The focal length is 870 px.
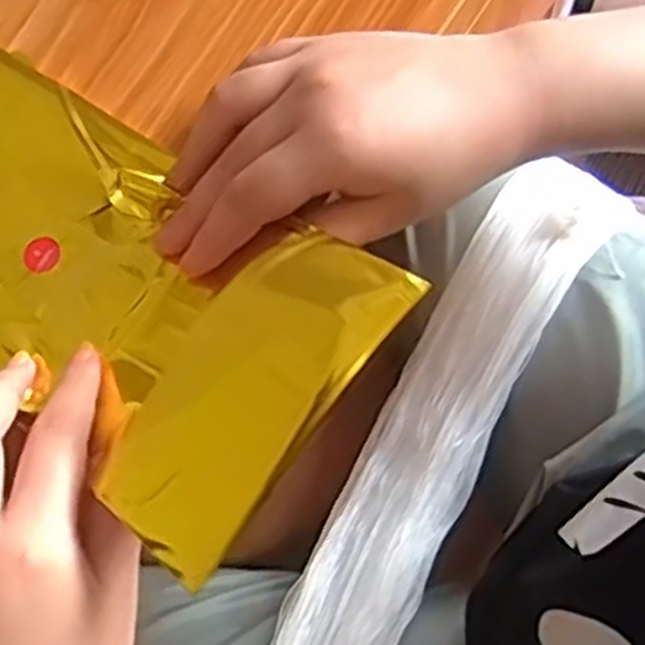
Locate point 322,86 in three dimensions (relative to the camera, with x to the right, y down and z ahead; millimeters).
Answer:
(0, -86, 310)

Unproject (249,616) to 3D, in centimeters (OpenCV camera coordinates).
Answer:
(-4.5, 18.0, 56.3)

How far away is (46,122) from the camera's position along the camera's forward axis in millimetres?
365

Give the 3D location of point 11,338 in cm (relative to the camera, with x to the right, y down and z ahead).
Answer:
(-12.4, 0.5, 35.0)

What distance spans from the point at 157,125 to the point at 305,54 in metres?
0.079

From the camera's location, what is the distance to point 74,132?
1.183 ft

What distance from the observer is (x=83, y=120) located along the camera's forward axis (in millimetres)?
364

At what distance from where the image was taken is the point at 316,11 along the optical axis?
1.233 ft

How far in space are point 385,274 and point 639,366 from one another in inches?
11.21

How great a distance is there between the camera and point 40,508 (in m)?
0.296

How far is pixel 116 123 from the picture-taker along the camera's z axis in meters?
0.367

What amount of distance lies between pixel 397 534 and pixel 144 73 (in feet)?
1.034

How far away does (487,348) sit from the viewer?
549 mm

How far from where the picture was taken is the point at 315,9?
376 mm

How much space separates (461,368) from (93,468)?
0.292 metres

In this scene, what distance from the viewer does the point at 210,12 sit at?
0.379m
